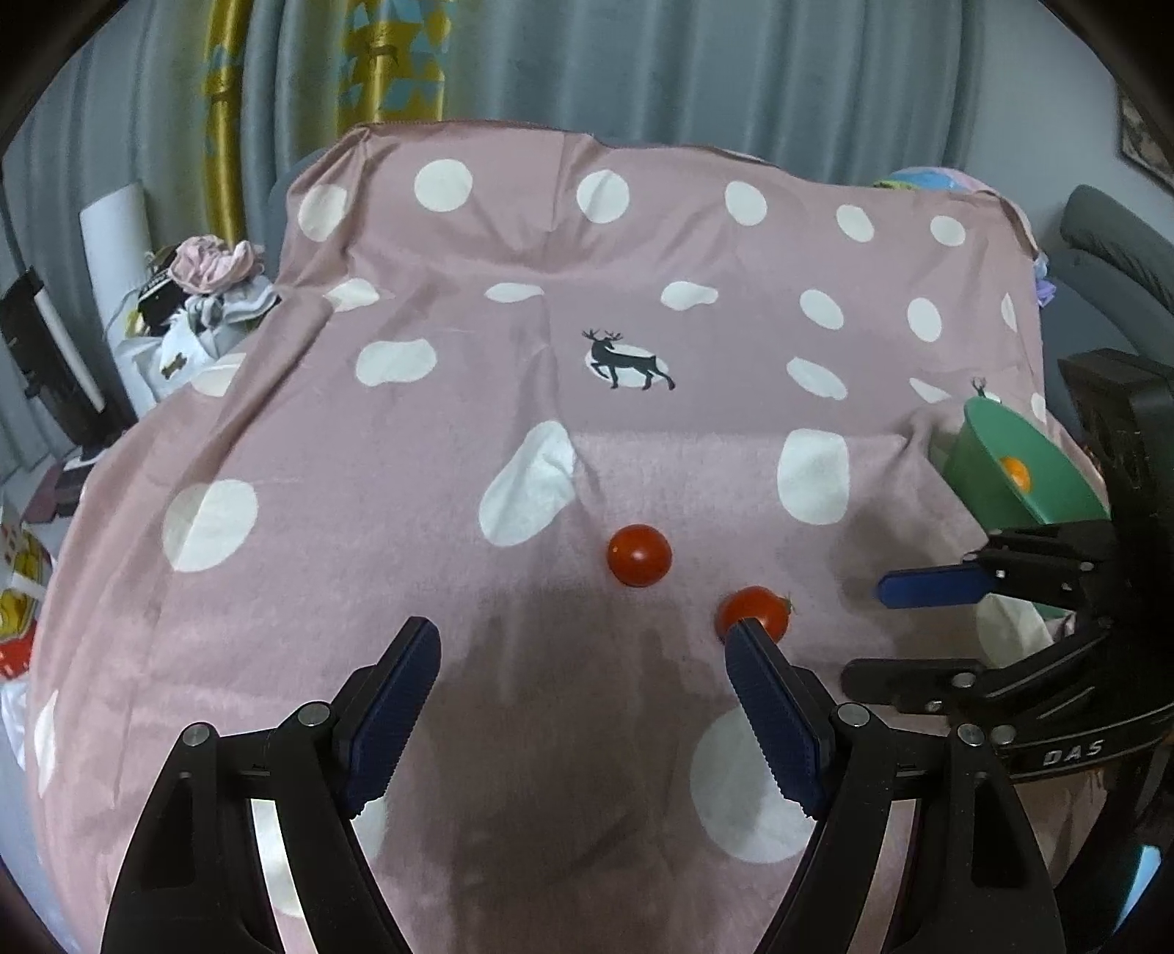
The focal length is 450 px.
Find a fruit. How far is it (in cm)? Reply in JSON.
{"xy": [637, 551], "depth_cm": 19.9}
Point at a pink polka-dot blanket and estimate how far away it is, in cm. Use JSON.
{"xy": [523, 343], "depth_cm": 35.4}
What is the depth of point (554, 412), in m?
0.258
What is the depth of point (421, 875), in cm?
10.6
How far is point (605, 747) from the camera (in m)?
0.152
